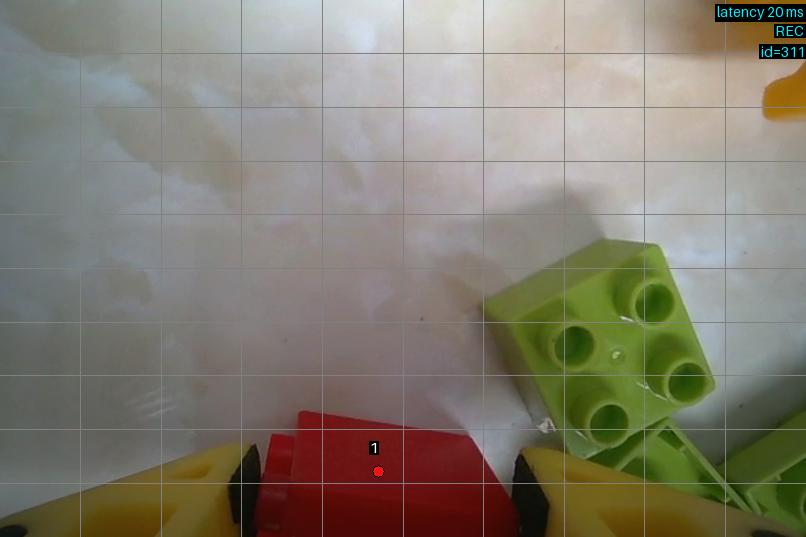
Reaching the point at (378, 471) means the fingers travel 0.1 centimetres to the left, 0.3 centimetres up and 0.2 centimetres back.
